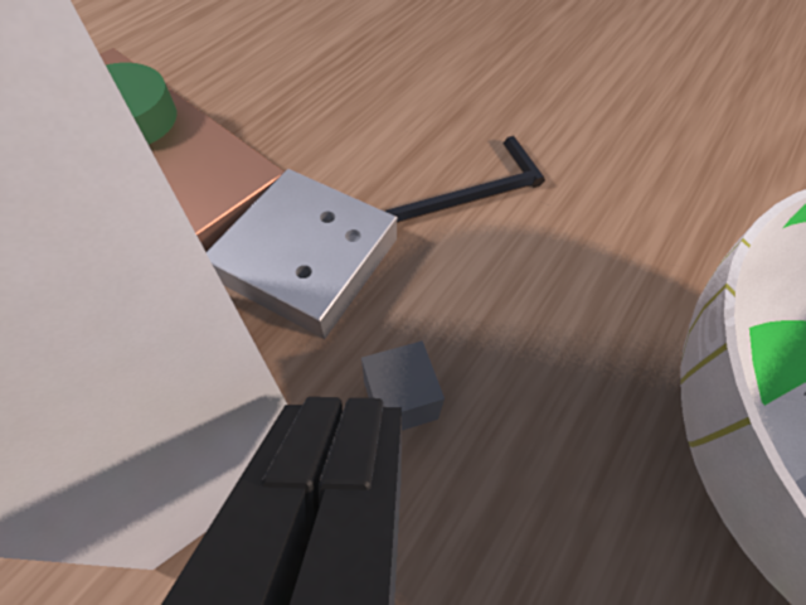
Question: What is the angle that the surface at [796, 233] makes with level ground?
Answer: 78 deg.

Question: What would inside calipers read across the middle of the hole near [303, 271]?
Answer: 0.3 in.

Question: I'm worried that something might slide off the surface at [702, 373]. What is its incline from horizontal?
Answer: 82 deg.

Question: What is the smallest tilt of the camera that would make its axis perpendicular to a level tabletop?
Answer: 31 deg.

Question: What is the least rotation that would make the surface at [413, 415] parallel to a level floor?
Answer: 90 deg.

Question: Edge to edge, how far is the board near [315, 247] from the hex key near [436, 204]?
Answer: 0.2 in.

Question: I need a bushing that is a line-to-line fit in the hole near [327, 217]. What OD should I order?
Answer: 0.3 in.

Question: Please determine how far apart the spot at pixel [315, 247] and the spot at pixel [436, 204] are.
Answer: 2.6 in.

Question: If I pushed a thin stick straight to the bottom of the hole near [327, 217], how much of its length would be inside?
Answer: 0.2 in.

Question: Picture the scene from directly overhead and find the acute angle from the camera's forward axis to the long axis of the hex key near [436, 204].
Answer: 66 deg.

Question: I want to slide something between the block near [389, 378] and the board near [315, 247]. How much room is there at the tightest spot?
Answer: 1.0 in.

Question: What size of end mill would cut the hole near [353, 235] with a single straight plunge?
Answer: 0.3 in.

